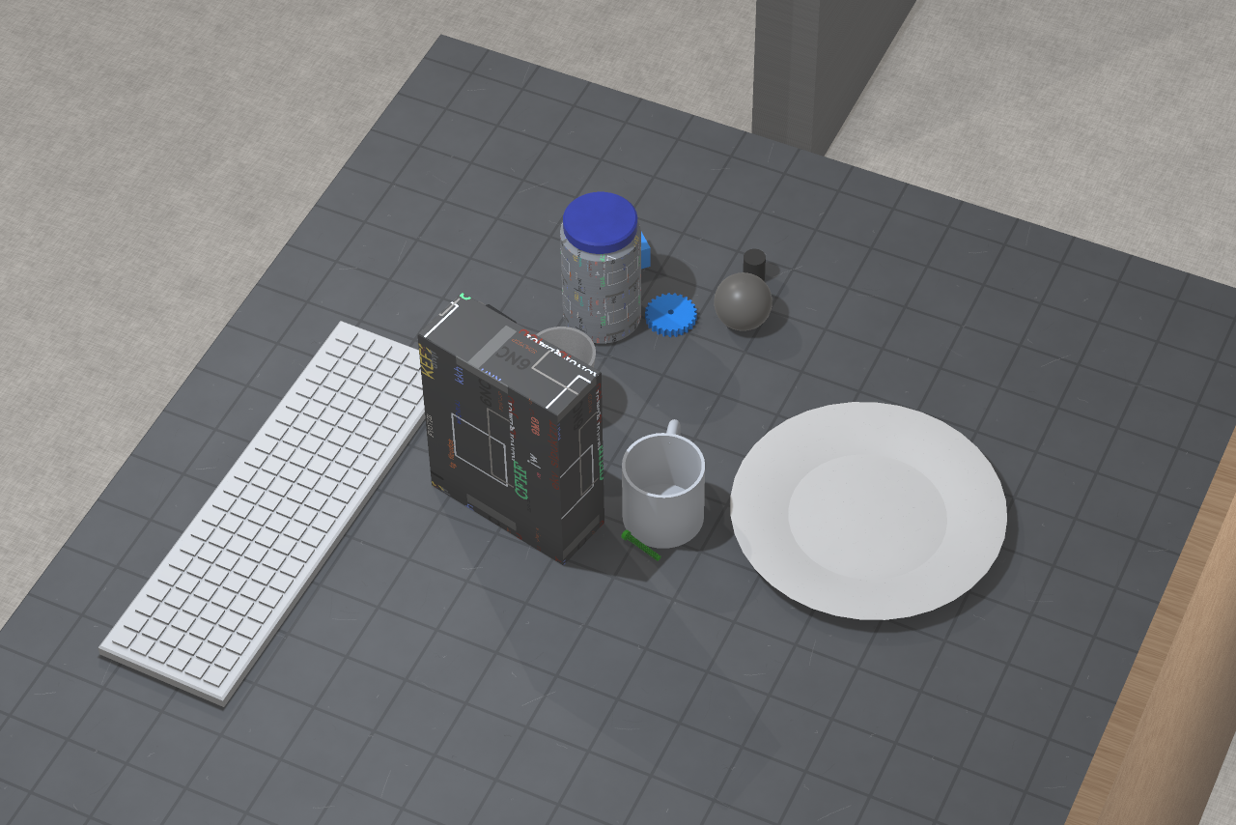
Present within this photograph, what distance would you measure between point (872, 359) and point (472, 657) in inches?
20.20

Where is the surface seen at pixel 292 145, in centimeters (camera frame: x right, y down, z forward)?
(-45.0, -36.9, 400.1)

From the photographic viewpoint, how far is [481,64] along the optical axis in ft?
10.108

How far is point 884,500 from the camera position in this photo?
269.3cm

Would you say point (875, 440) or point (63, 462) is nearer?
point (875, 440)

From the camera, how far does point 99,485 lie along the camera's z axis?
362.0cm

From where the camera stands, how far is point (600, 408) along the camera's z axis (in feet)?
8.377

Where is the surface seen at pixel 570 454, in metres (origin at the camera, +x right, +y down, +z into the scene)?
(-0.042, 0.037, 2.548)

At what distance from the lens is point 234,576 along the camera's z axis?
2628 millimetres

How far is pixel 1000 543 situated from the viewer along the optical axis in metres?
2.644

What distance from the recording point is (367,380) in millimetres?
2778

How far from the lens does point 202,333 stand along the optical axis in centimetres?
378.0

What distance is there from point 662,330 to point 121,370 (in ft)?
3.754

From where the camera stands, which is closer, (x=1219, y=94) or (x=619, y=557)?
(x=619, y=557)

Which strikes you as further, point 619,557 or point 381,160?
point 381,160

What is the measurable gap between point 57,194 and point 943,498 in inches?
66.41

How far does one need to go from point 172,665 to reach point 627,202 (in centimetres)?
61.3
